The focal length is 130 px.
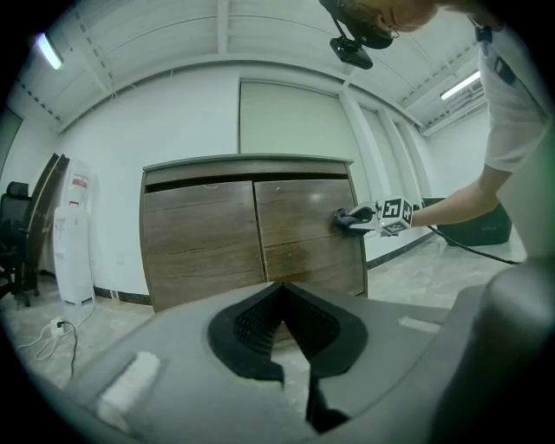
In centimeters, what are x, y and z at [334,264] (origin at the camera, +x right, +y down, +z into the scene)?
(18.9, 15.2, 40.3)

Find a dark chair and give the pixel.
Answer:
[13, 234]

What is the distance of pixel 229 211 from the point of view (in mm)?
358

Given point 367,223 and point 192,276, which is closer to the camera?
point 192,276

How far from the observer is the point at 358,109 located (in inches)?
52.81

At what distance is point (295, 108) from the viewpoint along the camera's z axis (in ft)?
4.23

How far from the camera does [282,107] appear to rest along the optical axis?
125.8cm

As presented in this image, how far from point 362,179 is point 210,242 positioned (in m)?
1.63

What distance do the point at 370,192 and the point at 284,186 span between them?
1.44 meters

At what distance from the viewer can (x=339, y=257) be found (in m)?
0.41

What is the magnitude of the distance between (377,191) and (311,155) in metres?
1.31

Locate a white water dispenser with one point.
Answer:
(75,234)

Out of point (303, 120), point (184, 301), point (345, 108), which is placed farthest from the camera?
point (345, 108)

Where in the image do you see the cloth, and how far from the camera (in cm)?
(348, 220), 38.9 cm

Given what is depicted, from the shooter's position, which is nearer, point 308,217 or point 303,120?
point 308,217

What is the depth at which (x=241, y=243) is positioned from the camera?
355 mm

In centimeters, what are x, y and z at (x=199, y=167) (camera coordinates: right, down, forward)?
(-23.8, -15.5, 34.7)

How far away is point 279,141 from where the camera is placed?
3.939 feet

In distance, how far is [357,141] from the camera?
4.571 ft

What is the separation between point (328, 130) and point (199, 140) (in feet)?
4.54
